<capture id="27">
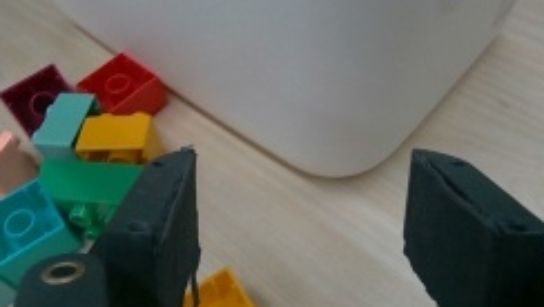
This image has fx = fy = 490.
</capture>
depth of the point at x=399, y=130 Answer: Approximately 20.8cm.
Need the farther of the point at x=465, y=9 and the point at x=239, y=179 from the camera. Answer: The point at x=239, y=179.
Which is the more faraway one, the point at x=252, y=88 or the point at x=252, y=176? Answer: The point at x=252, y=176.
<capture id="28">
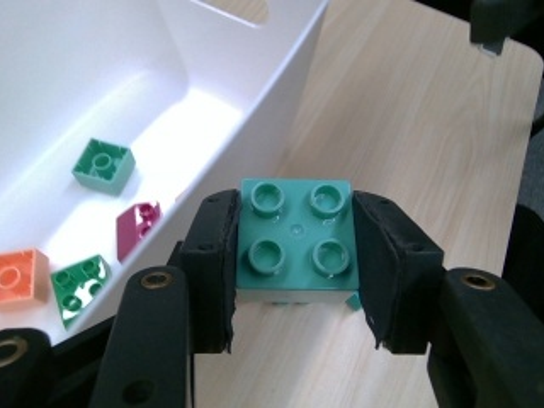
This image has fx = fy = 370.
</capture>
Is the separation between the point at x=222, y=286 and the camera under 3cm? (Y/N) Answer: N.
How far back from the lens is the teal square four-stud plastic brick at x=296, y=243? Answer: Approximately 10.3cm.
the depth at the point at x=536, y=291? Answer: Approximately 35.0cm.
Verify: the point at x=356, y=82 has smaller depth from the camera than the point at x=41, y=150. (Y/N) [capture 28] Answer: N.
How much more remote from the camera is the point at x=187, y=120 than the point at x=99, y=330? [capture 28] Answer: Approximately 25.1cm.
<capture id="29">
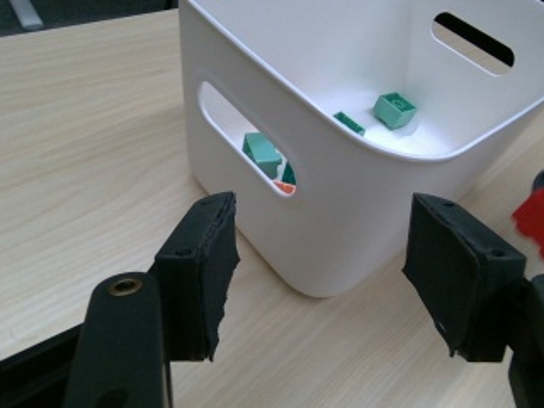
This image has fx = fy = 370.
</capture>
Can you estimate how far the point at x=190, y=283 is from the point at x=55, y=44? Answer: Approximately 41.5cm.
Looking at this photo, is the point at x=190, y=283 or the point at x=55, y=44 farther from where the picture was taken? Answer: The point at x=55, y=44.
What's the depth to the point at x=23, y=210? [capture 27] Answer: Approximately 20.4cm.
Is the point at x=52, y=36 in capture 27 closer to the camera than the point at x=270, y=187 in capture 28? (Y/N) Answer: N.
